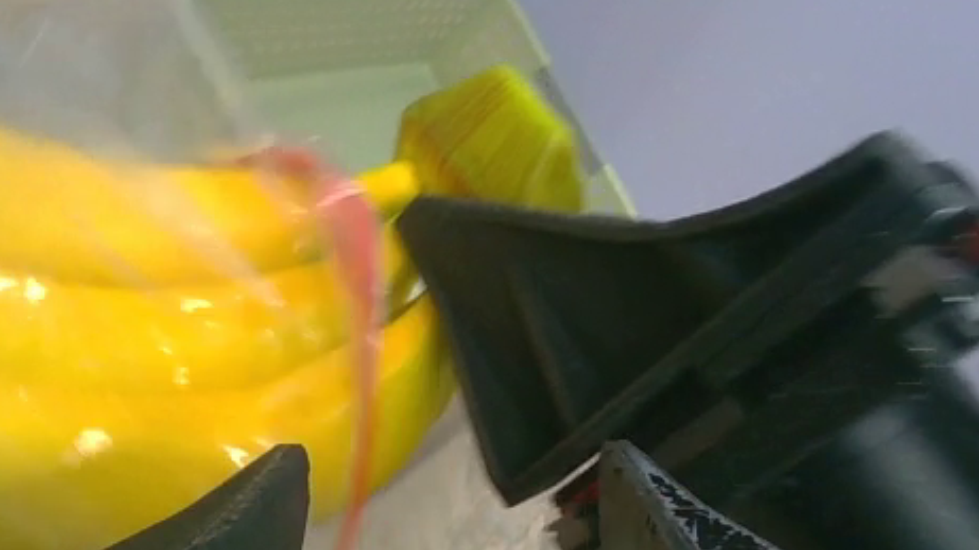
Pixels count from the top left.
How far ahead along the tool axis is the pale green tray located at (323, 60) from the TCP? ~37.2 centimeters.
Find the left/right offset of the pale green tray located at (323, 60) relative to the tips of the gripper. Left 9.4 centimeters.
